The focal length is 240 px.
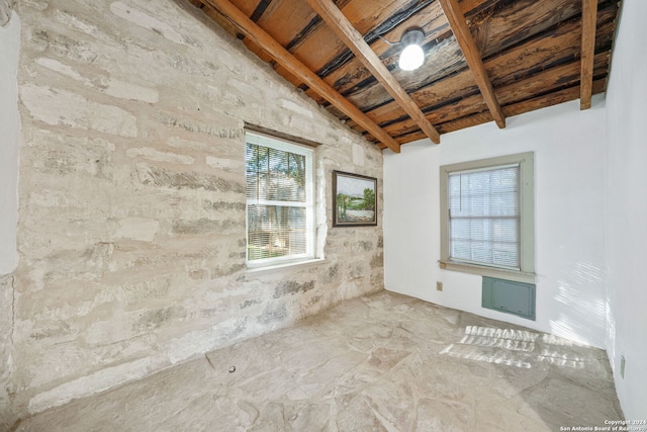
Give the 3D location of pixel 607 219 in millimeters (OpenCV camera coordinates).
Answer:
(2246, 24, 1861)

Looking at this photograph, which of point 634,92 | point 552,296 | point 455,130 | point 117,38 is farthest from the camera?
point 455,130

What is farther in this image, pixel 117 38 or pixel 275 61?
pixel 275 61

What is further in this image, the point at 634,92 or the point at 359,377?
the point at 359,377

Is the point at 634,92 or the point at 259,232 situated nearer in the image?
the point at 634,92

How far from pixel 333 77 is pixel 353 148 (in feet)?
3.22

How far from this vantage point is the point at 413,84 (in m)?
2.32

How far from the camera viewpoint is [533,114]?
2.35m

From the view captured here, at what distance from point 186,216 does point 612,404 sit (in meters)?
3.01

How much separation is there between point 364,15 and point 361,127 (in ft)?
4.72

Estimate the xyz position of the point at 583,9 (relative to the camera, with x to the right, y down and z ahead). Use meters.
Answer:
(1.54, -1.22, 1.39)

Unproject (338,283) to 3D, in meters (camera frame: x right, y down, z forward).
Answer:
(0.18, 0.84, 2.93)

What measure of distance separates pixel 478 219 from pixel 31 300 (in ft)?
12.2

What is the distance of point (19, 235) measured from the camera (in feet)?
4.25

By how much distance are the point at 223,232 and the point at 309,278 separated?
1084 millimetres

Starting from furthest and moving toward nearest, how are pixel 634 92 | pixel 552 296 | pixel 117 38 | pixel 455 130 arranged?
pixel 455 130
pixel 552 296
pixel 117 38
pixel 634 92

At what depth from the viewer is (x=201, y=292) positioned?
6.19 ft

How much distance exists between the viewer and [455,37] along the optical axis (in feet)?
5.65

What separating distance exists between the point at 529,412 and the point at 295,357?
1.50 m

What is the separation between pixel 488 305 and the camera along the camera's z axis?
2580mm

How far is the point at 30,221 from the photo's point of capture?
1.33 meters

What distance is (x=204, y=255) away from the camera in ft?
6.26

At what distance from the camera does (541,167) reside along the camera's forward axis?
2.29 meters
